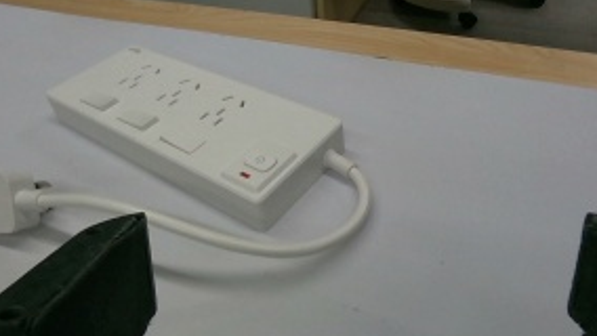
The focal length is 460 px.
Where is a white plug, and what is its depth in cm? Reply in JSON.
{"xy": [3, 217], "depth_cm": 25.6}
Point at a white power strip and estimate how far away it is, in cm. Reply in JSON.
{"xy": [221, 137], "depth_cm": 28.6}
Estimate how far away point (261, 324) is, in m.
0.221
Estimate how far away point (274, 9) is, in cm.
157.7
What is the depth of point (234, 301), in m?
0.230
